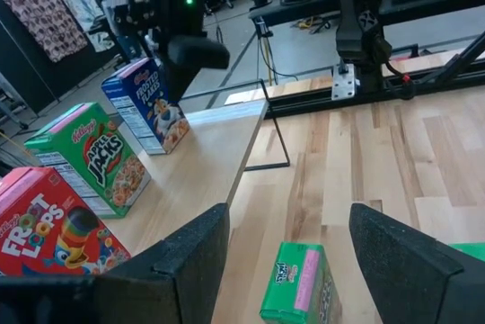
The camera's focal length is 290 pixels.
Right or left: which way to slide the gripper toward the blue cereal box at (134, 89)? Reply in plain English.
The blue cereal box at (134, 89) lies to the gripper's left.
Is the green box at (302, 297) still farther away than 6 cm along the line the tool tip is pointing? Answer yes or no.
yes
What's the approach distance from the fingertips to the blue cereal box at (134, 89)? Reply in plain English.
Looking down the gripper's axis, the fingertips are behind the blue cereal box at (134, 89) by 29.8 cm.
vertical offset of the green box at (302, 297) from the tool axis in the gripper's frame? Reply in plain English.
In the gripper's frame, the vertical correction needed to align with the green box at (302, 297) is 12.3 cm down.
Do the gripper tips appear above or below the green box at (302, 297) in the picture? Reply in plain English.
The gripper tips appear above the green box at (302, 297) in the picture.
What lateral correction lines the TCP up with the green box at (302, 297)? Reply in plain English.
Measured sideways from the fingers, the position of the green box at (302, 297) is 2.0 cm right.
